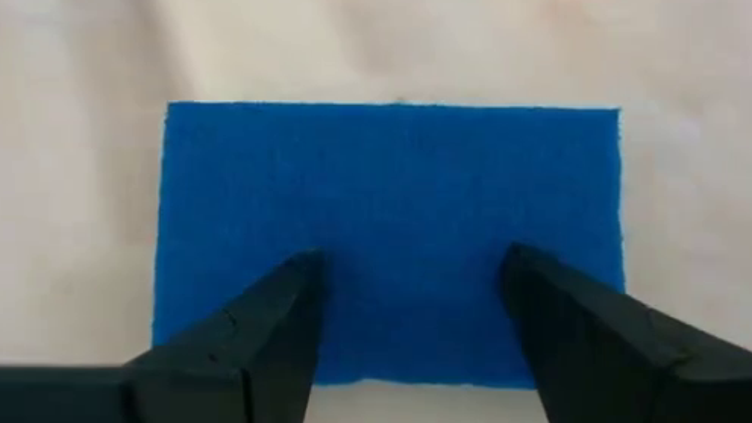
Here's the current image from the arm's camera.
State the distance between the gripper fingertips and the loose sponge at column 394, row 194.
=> I estimate 0.018m.
